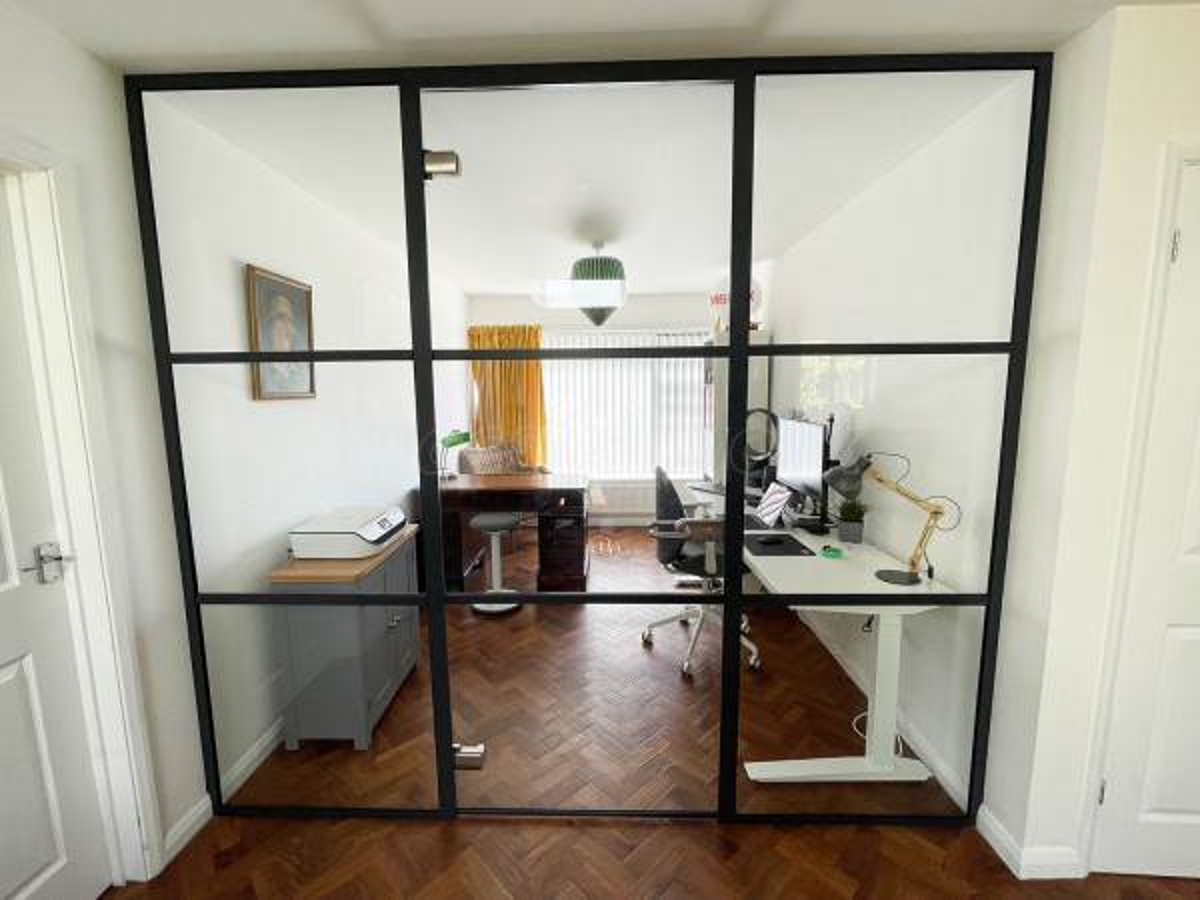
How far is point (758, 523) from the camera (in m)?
2.098
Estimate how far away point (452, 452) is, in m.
1.837
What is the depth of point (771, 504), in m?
2.154
